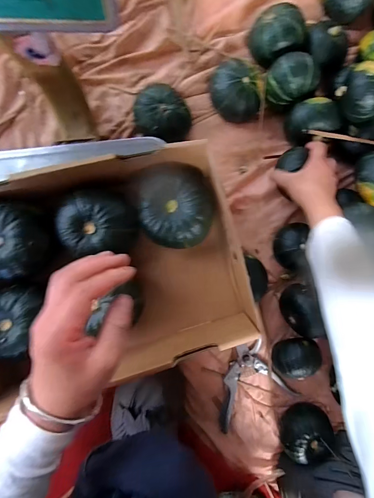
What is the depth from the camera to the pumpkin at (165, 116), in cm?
45.1
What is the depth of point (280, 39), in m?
0.43
